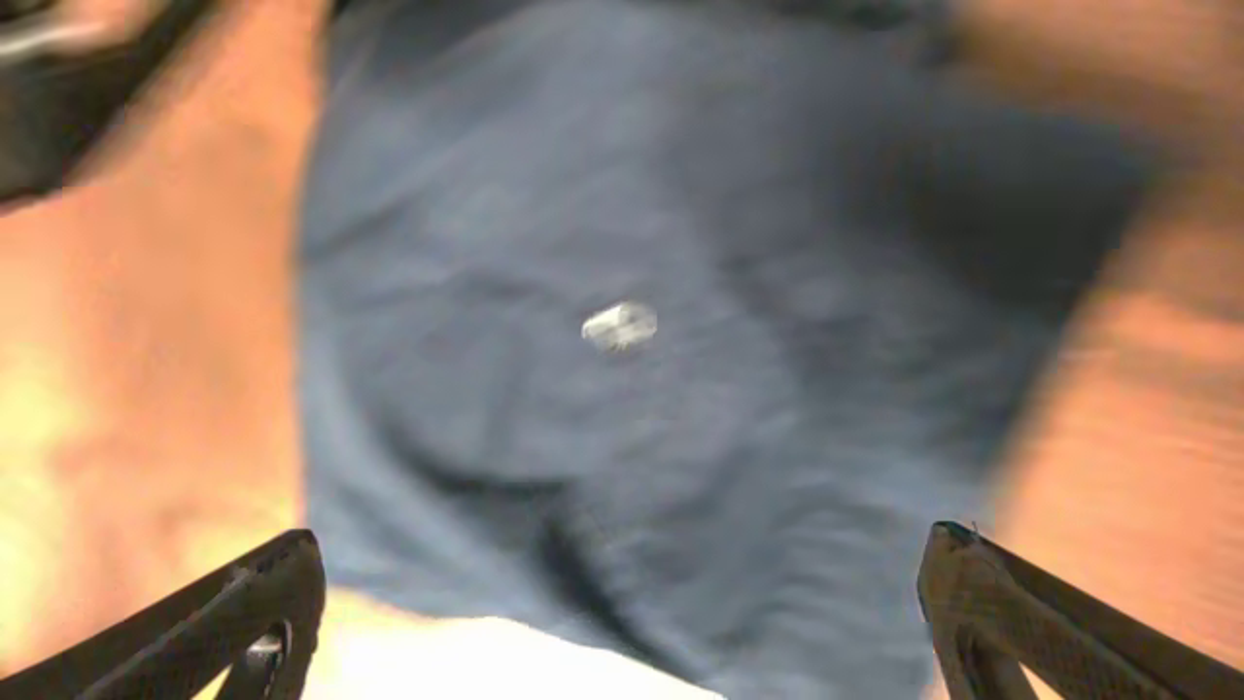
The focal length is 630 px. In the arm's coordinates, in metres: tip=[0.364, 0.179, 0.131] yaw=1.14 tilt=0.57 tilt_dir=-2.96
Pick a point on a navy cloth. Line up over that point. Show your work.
Navy cloth: at (692, 162)
Where the gripper would land: (753, 455)
Gap right in the picture ≈ -0.022 m
Gap up in the picture ≈ 0.107 m
Picture right, in the arm's axes = (cos(yaw), sin(yaw)) = (cos(1.14), sin(1.14)) = (0.418, 0.909)
Picture up, in the arm's axes = (-sin(yaw), cos(yaw)) = (-0.909, 0.418)
Move = gap right * picture right + gap up * picture up = -0.022 * (0.418, 0.909) + 0.107 * (-0.909, 0.418) = (-0.106, 0.025) m
Goal = tip + move = (0.364, 0.179) + (-0.106, 0.025) = (0.258, 0.204) m
Distance to move = sqrt((-0.106)^2 + 0.025^2) = 0.109 m
Lined up already (within 0.02 m)? 0.109 >= 0.02, so no
